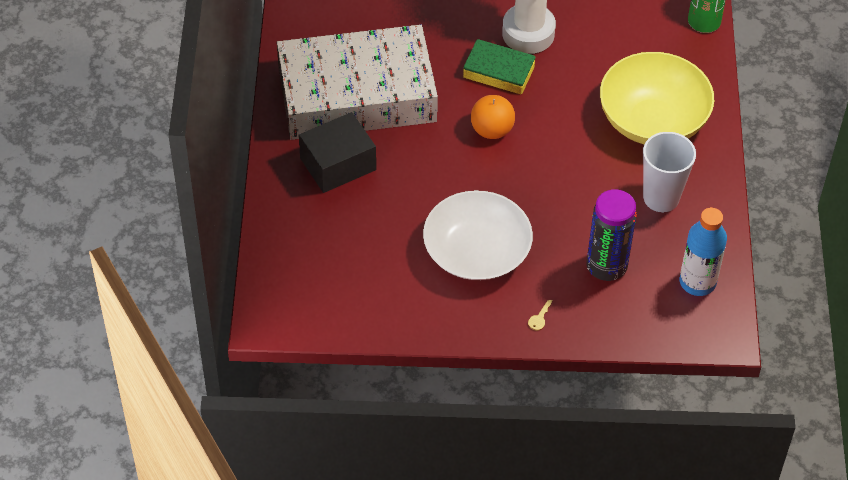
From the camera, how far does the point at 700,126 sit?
9.746 ft

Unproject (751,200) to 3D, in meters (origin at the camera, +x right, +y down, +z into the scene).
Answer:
(0.618, -0.075, 3.752)

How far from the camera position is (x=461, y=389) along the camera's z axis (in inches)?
137.84

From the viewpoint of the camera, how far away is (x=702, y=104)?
119.36 inches

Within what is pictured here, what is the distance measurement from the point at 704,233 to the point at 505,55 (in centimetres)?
50.4

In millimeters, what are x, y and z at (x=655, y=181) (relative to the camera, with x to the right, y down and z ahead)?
(336, -85, 2881)

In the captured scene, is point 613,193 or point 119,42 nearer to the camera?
point 613,193

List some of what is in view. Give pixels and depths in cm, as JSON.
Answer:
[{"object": "bottle", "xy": [704, 254], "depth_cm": 277.7}, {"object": "key", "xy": [539, 318], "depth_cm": 282.9}]

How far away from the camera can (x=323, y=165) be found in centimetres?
291.6

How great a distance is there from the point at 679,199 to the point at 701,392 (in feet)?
2.173

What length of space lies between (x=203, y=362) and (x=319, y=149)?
0.367 metres

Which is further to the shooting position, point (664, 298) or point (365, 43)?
point (365, 43)

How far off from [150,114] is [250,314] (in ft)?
3.673

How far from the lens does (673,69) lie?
3.064 metres

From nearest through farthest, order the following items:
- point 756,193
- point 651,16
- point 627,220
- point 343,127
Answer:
point 627,220, point 343,127, point 651,16, point 756,193

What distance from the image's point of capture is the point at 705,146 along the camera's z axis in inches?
118.89

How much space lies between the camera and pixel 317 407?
2578 mm

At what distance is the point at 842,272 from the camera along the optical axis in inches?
137.67
